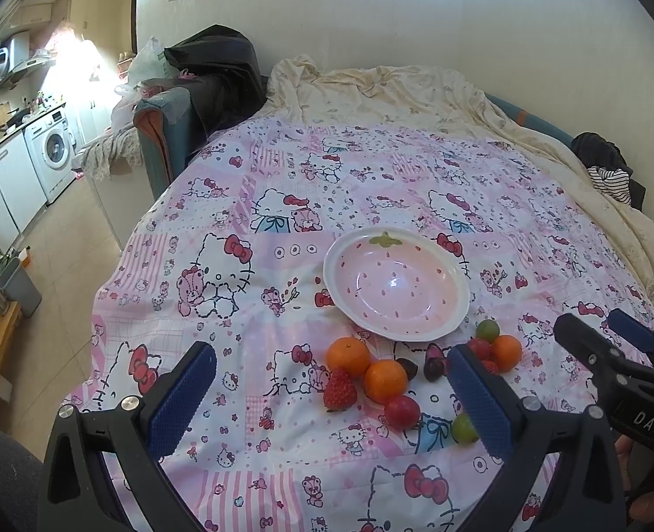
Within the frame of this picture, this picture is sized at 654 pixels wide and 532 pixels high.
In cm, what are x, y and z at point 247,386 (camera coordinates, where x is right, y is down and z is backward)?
(-7.8, 11.7, -23.7)

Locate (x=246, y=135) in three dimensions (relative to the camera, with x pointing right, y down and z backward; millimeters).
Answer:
(-186, -301, -555)

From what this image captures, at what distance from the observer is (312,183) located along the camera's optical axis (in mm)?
513

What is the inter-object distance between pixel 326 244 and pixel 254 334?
172 mm

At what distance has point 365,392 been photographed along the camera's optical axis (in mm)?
241

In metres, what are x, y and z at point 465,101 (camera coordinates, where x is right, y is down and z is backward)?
(0.759, -0.910, -1.147)

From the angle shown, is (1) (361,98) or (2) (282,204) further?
(1) (361,98)

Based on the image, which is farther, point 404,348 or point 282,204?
point 282,204

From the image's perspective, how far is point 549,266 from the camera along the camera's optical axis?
37.8 cm

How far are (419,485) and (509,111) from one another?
155.9 centimetres

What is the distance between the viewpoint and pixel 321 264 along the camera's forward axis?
0.363 metres

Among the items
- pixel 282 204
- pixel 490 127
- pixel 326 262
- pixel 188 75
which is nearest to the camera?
pixel 326 262

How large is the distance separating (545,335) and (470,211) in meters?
0.294

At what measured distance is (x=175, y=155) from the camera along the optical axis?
0.468 meters

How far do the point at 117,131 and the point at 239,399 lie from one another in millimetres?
836

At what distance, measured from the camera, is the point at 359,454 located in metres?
0.182

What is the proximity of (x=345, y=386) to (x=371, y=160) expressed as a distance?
52.9cm

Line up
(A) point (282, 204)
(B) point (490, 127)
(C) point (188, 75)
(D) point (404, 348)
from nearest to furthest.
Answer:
(D) point (404, 348), (A) point (282, 204), (C) point (188, 75), (B) point (490, 127)

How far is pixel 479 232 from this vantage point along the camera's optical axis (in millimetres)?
436

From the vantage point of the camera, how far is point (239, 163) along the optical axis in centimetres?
49.4

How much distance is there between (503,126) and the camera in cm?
94.9

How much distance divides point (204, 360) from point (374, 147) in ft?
2.310
